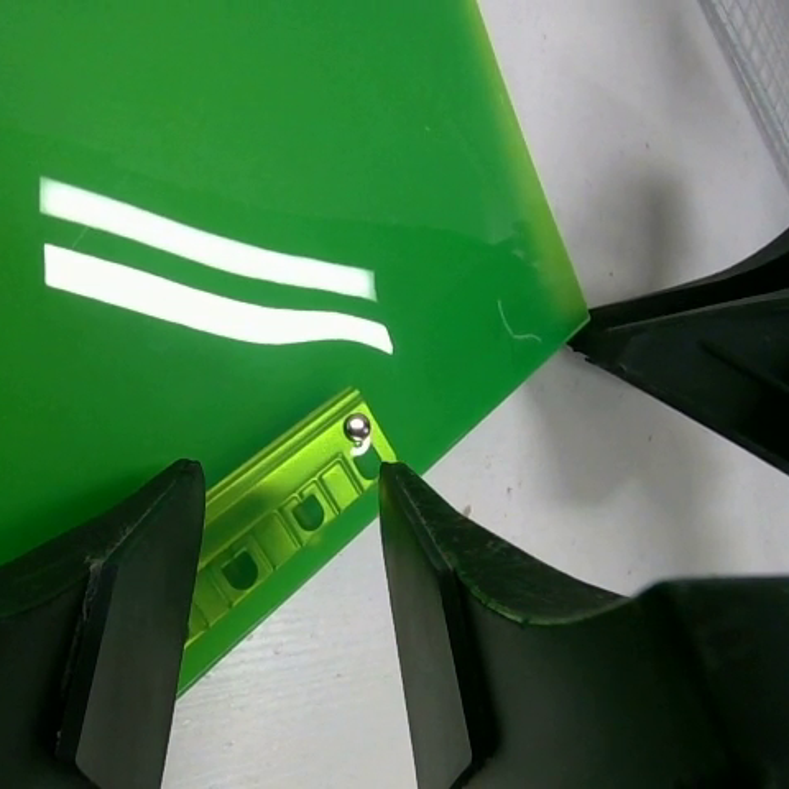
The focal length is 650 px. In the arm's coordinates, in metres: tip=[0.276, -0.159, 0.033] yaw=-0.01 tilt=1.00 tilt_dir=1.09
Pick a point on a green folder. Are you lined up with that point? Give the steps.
Green folder: pixel (107, 239)
Where the gripper would land if lowered vertically: (233, 461)
Offset right in the picture ≈ -0.033 m
Offset up in the picture ≈ 0.055 m
Picture right, in the arm's axes = (cos(yaw), sin(yaw)) = (cos(-0.01), sin(-0.01)) = (1.000, -0.010)
Picture up, in the arm's axes = (-sin(yaw), cos(yaw)) = (0.010, 1.000)
Move = offset right · picture right + offset up · picture up = -0.033 · (1.000, -0.010) + 0.055 · (0.010, 1.000) = (-0.032, 0.055) m
Target = tip + move = (0.276, -0.159) + (-0.032, 0.055) = (0.244, -0.104) m
Length of the move = √((-0.032)² + 0.055²) = 0.064 m
Lined up (within 0.02 m)? 0.064 ≥ 0.02, so no
